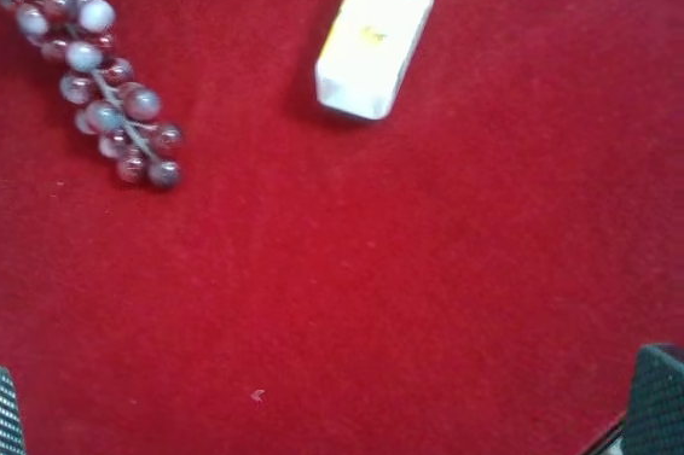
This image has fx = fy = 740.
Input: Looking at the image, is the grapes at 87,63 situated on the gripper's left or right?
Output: Confirmed: left.
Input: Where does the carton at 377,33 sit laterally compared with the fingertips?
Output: 4.1 centimeters to the right.
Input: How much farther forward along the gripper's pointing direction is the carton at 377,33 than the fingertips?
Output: Around 30.2 centimeters forward.
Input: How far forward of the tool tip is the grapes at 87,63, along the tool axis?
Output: The grapes at 87,63: 31.2 centimeters.
